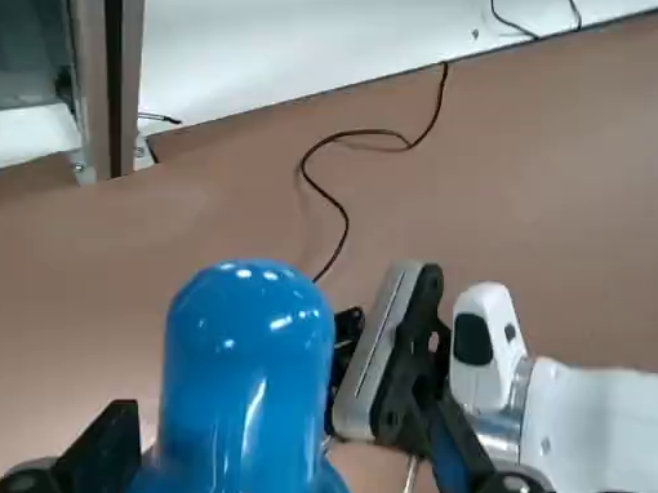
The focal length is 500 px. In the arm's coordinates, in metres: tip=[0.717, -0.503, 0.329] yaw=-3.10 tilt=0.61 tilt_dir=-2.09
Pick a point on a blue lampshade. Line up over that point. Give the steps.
Blue lampshade: pixel (247, 369)
Going straight down, the gripper lands at: (289, 407)
Offset right in the picture ≈ -0.019 m
Offset up in the picture ≈ 0.008 m
Picture right, in the arm's axes = (cos(yaw), sin(yaw)) = (cos(-3.10), sin(-3.10)) = (-0.999, -0.042)
Picture up, in the arm's axes = (-sin(yaw), cos(yaw)) = (0.042, -0.999)
Move = offset right · picture right + offset up · picture up = -0.019 · (-0.999, -0.042) + 0.008 · (0.042, -0.999) = (0.019, -0.007) m
Target = tip + move = (0.717, -0.503) + (0.019, -0.007) = (0.736, -0.510) m
Distance to move = √(0.019² + (-0.007)²) = 0.02025 m
Lined up to begin with (within 0.02 m)? 0.02025 ≥ 0.02, so no
